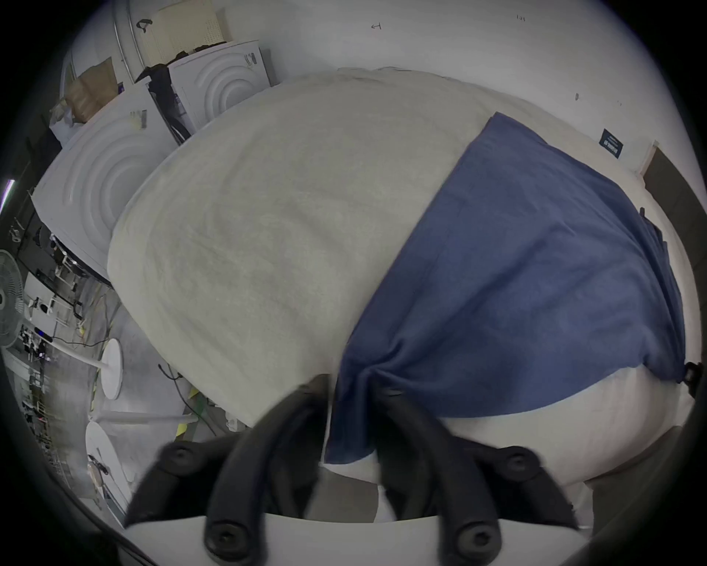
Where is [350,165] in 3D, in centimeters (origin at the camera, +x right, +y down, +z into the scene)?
(-0.4, -11.8, 18.9)

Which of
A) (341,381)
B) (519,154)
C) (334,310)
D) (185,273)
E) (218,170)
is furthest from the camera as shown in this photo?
(218,170)

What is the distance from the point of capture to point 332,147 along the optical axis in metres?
0.211

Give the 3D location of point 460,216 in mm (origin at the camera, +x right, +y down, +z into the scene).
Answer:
(82, -52, 144)

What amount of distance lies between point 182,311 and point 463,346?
0.214 m

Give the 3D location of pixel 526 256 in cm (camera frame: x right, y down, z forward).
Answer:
(13.0, -2.1, 12.3)

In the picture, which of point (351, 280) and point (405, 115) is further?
point (405, 115)

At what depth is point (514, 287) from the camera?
0.116 meters

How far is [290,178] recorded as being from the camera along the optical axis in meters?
0.190

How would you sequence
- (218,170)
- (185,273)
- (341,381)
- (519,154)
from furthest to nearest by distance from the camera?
(218,170) → (519,154) → (185,273) → (341,381)

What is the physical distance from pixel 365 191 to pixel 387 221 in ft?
0.134

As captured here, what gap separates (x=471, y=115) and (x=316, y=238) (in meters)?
0.363

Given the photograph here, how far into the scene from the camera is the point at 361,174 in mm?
180

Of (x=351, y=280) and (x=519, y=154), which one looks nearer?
(x=351, y=280)

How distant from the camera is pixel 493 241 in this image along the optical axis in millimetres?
129

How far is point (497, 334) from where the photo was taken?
10.8 centimetres

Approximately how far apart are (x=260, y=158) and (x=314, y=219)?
16.0 centimetres

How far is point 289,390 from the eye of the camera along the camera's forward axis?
0.351 ft

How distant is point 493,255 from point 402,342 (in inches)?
3.43

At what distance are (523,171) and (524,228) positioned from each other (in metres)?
0.109

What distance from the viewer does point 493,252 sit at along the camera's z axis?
4.88 inches

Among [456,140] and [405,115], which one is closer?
[456,140]

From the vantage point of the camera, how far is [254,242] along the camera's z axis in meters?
0.157
